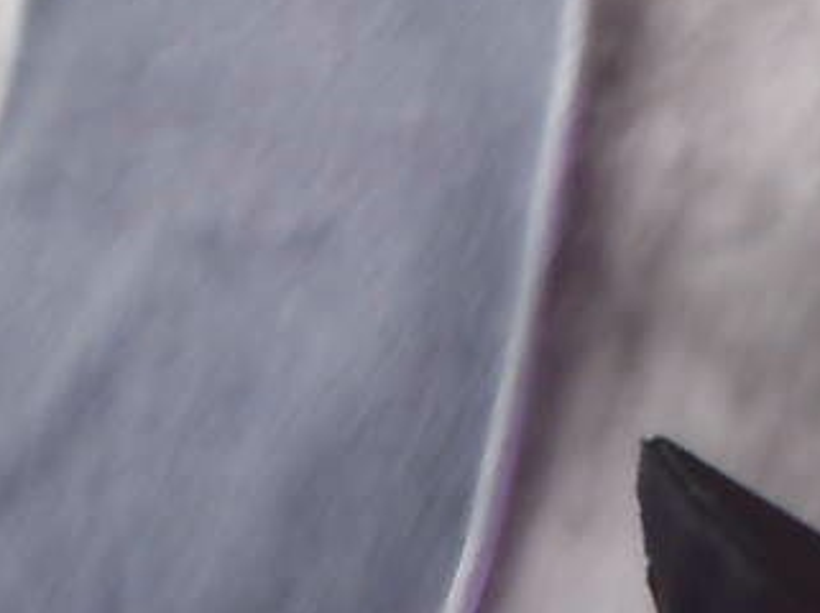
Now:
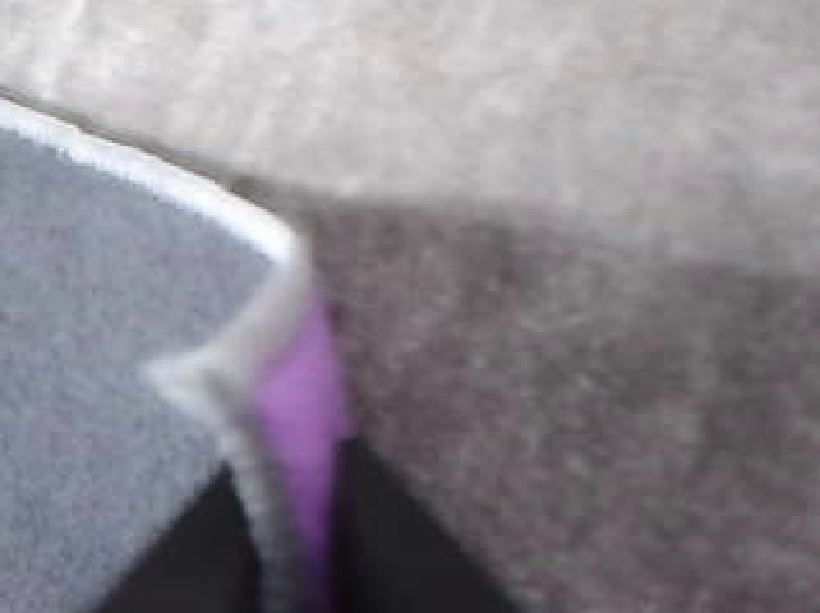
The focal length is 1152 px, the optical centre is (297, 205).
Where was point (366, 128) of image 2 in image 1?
out of view
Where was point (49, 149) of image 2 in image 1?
out of view
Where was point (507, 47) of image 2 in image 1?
out of view
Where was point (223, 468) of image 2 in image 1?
on the gripper
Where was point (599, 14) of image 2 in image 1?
out of view
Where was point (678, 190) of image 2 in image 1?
out of view
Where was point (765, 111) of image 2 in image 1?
out of view
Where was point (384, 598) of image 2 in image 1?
on the gripper
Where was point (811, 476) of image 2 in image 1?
out of view
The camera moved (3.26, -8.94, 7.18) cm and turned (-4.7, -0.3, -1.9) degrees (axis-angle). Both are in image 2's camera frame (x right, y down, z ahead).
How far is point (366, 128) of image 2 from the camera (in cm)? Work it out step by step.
In image 1: out of view, so can't triangulate
Estimated depth ≈ 16.1 cm
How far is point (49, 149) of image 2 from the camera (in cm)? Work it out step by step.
In image 1: out of view, so can't triangulate
Estimated depth ≈ 21.8 cm
